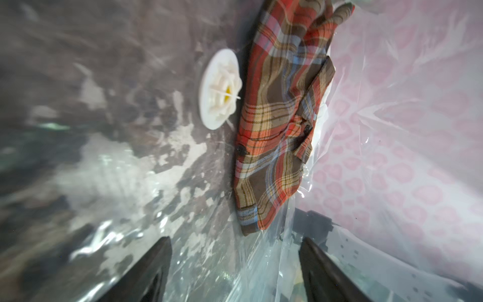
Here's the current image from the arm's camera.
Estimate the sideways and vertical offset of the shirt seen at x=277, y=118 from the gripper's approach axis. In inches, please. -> Right by 1.8 in, up by 1.3 in
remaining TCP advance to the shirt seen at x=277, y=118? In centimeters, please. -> 12.2 cm
